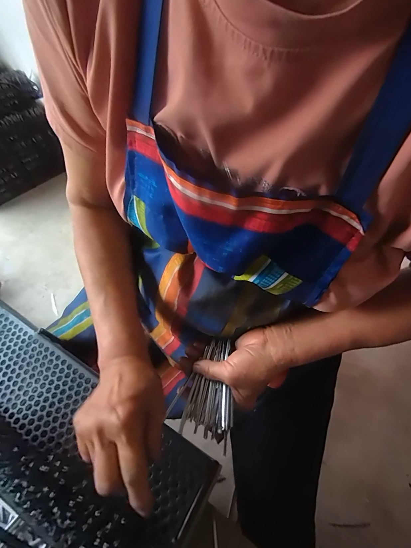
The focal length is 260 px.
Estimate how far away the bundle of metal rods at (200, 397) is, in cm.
32.3
